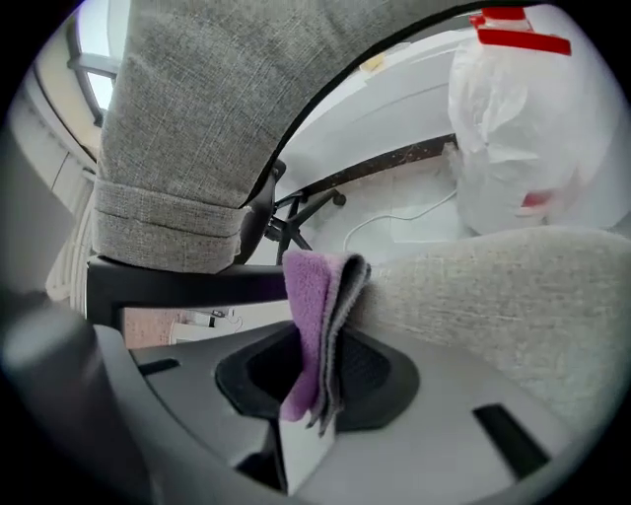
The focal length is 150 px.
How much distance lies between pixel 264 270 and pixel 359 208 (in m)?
0.685

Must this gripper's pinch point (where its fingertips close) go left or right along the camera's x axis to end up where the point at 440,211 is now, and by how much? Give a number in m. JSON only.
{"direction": "right", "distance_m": 0.465}

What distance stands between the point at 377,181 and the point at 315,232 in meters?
0.462

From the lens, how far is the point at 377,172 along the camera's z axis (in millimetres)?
704

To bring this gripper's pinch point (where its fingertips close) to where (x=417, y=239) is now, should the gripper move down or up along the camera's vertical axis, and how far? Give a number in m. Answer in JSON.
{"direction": "up", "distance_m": 0.089}

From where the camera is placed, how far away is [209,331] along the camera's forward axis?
1.915 metres

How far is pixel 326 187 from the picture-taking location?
3.100ft

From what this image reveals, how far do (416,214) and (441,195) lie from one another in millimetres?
126

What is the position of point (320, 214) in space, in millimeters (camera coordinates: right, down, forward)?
(14, -219, 934)

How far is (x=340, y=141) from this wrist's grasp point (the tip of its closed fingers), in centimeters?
72.2

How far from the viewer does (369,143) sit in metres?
0.551

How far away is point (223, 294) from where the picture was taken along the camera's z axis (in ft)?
0.379

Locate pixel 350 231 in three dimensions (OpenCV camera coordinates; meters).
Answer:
(0.161, -0.088, 0.737)

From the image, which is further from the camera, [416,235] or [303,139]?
[303,139]

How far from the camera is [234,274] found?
12.4 cm

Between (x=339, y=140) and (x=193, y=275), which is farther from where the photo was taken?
(x=339, y=140)

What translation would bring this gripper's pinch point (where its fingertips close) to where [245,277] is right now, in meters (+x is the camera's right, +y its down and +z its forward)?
(-0.061, -0.026, 0.023)

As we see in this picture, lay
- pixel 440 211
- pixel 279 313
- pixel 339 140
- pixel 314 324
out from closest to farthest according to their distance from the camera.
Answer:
pixel 314 324
pixel 440 211
pixel 339 140
pixel 279 313

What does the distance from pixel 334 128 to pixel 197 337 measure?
9.417 ft

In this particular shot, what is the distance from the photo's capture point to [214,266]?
0.111 m

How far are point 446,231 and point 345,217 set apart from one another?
0.480 metres

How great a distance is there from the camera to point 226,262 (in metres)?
0.118

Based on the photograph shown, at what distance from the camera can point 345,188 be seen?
2.758 ft

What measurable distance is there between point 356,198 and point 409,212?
30.1 cm

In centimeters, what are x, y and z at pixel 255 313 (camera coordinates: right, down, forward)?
(-54.5, 55.9, 117.4)

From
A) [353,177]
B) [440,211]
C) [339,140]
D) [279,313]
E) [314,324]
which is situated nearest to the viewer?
[314,324]
